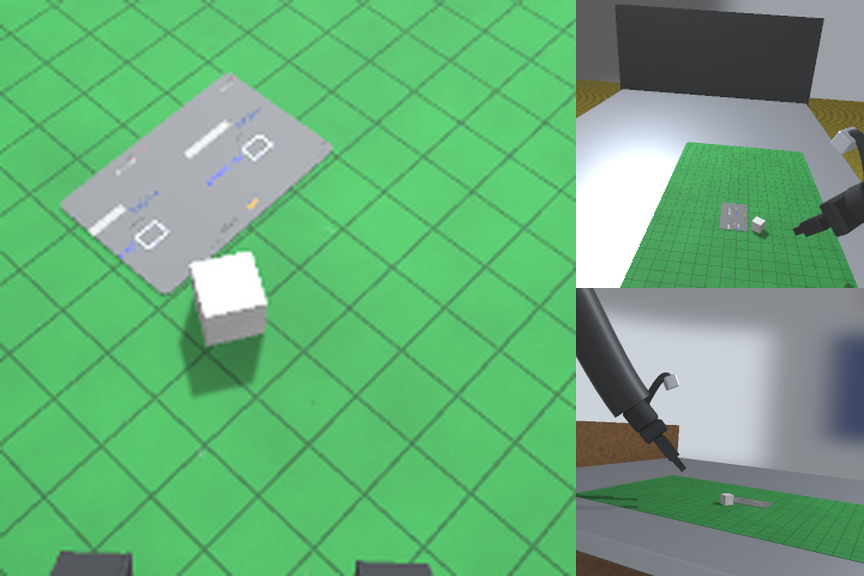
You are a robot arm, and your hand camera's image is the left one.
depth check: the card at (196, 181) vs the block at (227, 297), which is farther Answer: card
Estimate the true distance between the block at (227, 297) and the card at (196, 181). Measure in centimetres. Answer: 6.2
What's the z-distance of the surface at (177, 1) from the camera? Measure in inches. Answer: 12.7
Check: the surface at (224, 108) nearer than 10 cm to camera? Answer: No.
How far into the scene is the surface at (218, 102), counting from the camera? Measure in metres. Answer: 0.294
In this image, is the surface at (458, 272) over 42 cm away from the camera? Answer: No.
